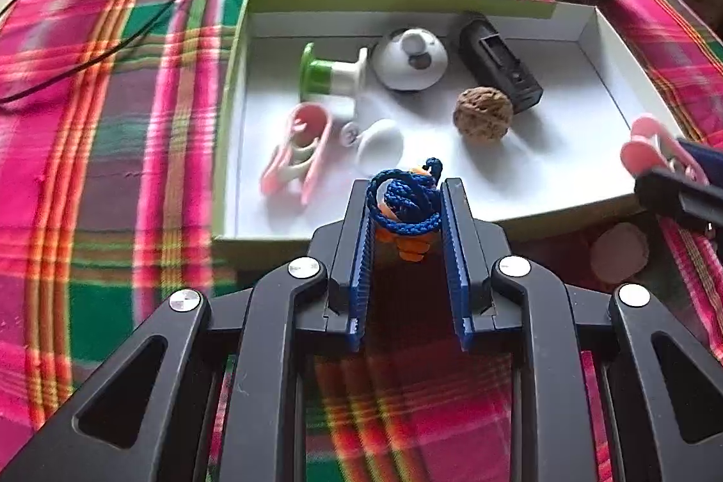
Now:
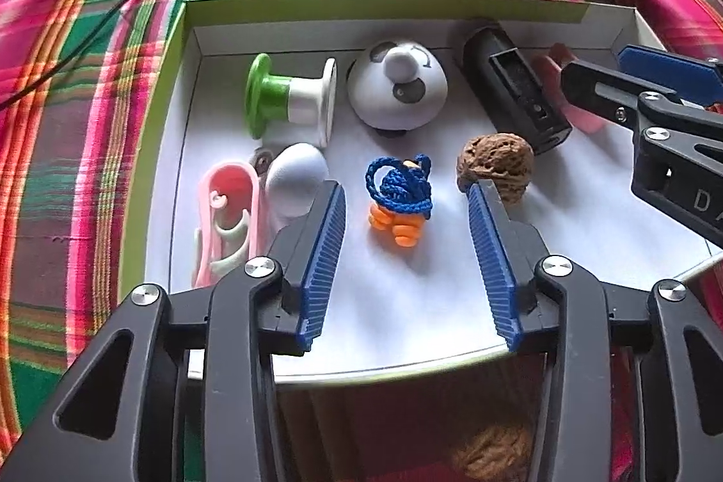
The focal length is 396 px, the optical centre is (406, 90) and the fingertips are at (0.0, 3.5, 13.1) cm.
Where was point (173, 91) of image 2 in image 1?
[241, 61]
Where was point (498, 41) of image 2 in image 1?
[485, 29]
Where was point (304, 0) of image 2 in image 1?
out of view
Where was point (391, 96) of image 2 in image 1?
[407, 64]
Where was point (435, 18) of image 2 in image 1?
[437, 12]
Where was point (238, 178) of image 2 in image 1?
[316, 111]
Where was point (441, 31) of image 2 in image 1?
[442, 22]
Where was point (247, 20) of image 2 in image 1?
[294, 9]
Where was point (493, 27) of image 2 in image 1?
[481, 19]
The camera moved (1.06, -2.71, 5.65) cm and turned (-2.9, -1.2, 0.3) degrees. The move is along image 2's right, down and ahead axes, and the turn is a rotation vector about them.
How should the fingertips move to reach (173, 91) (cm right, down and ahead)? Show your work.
In image 1: (241, 61)
Lens distortion: too large to triangulate
Depth by eye ≈ 13.8 cm
Right of the camera ≈ -9.3 cm
Down from the camera ≈ 0.0 cm
From the fingertips = (right, down, depth) - fingertips = (-9.3, 0.0, 13.8) - (0.0, 3.5, 13.1) = (-9.3, -3.5, 0.7) cm
Would the fingertips close on that exact spot? no
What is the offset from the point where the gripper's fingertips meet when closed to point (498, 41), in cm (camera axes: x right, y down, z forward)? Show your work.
In image 1: (485, 29)
Lens distortion: small
Without the rotation = (485, 29) rotated by (2.9, 1.2, -0.3) degrees = (494, 8)
Parallax in y = 8 - 41 = -33 px
Pixels from centre = 8 - 90 = -82 px
Depth = (focal length * move down - pixels from centre * move ahead) / parallax = (396 * (-2.71) - (-82) * 5.65) / (-33) = (-1073.16 - (-463.3)) / (-33) = -609.86 / (-33) = 18.5 cm
Right of the camera = (x - centre x) * depth / focal length = (498 - 406) * 18.5 / 396 = 4.3 cm
Down from the camera = (y - centre y) * depth / focal length = (41 - 90) * 18.5 / 396 = -2.3 cm
From the fingertips = (right, down, depth) - fingertips = (4.3, -2.3, 18.5) - (0.0, 3.5, 13.1) = (4.3, -5.8, 5.4) cm
Would the fingertips close on that exact spot? no
